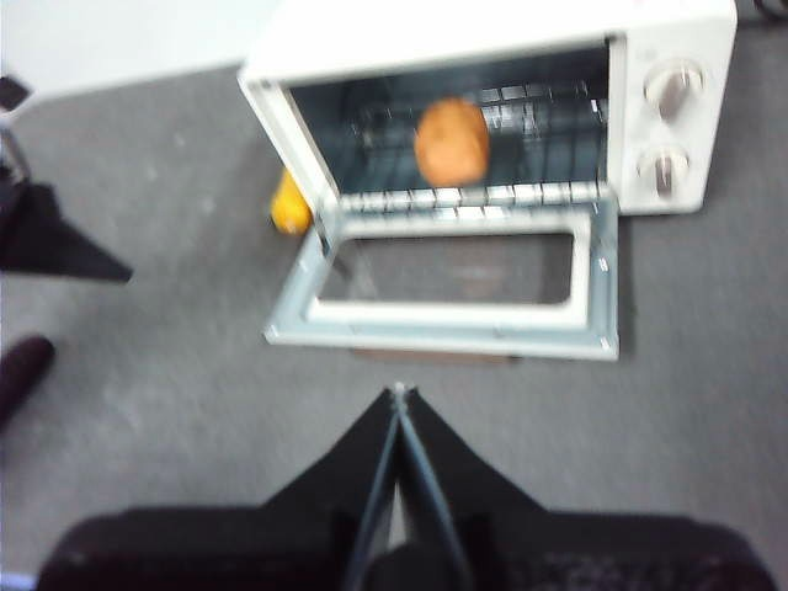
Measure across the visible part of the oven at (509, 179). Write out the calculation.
True span: about 35.5 cm
Edge pixels: (296, 179), (706, 179)
Span in pixels = 706 - 296 = 410 px
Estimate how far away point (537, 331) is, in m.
0.437
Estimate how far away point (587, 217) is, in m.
0.483
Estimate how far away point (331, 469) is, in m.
0.090
